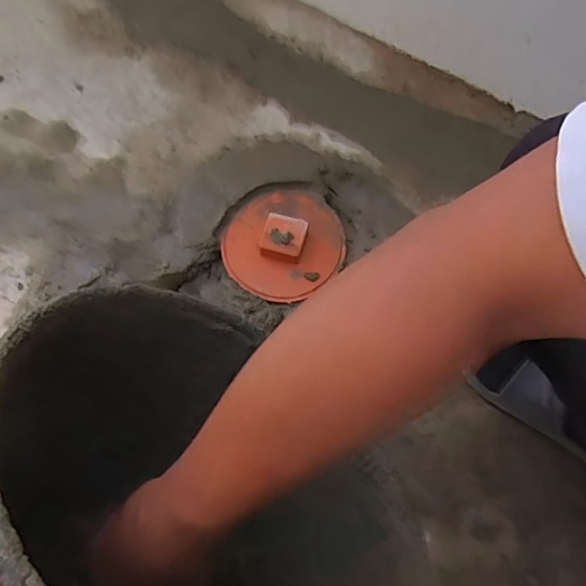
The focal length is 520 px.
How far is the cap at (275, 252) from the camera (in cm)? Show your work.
Edge pixels: (219, 245), (346, 245)
Physical size ≈ 17.5 cm
Apparent size = 346 - 219 = 127 px
Distance from the camera = focal length * physical size / apparent size = 520 * 17.5 / 127 = 71.7 cm
